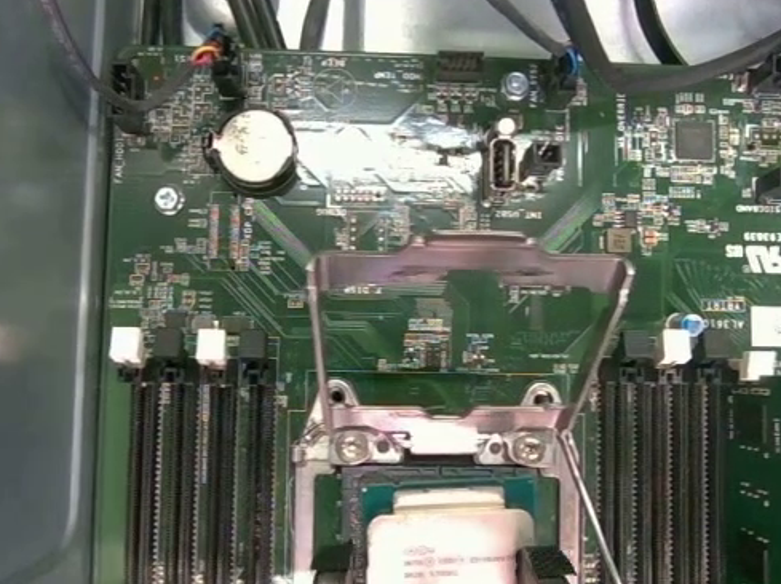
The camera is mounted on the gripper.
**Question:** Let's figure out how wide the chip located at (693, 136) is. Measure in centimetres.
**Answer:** Roughly 1.2 centimetres.

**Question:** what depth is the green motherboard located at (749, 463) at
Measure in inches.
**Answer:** Estimated at 6.2 inches.

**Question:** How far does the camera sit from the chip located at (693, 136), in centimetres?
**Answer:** 18.0 centimetres, roughly.

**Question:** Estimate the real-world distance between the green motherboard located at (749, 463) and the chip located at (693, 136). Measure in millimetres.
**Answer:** Close to 92 millimetres.

